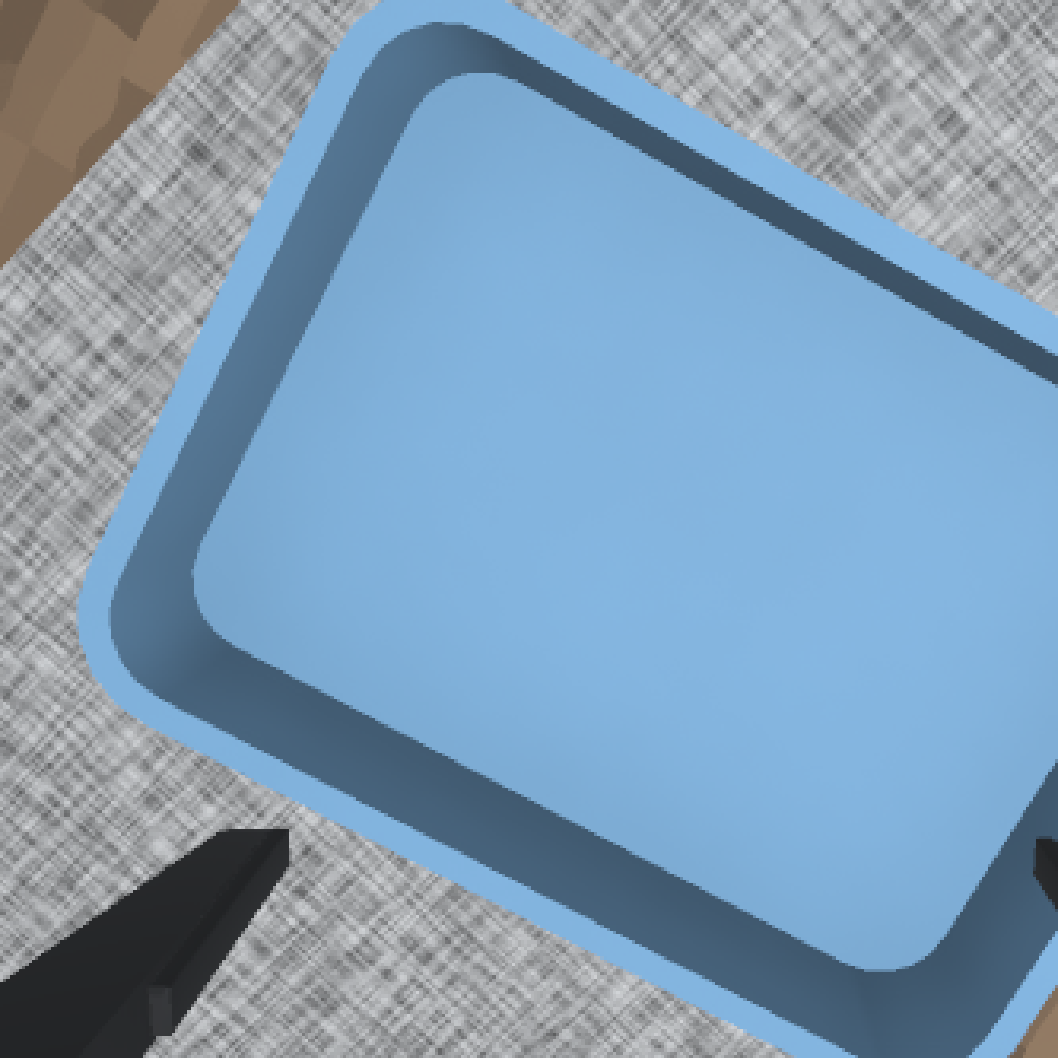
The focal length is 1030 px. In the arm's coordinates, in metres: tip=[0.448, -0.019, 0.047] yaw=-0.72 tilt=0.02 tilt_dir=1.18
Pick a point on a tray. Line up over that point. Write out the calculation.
Tray: pixel (684, 548)
Spot straight below the gripper: (668, 596)
Error right in the image: about 0.004 m
Error up in the image: about 0.012 m
Image right, in the arm's axes = (cos(yaw), sin(yaw)) = (cos(-0.72), sin(-0.72)) = (0.752, -0.659)
Image up, in the arm's axes = (-sin(yaw), cos(yaw)) = (0.659, 0.752)
Move = error right * image right + error up * image up = 0.004 * (0.752, -0.659) + 0.012 * (0.659, 0.752) = (0.011, 0.006) m
New position = tip + move = (0.448, -0.019) + (0.011, 0.006) = (0.459, -0.013) m
Length of the move = sqrt(0.011^2 + 0.006^2) = 0.013 m
Already lined up (within 0.02 m)? 0.013 < 0.02, so yes
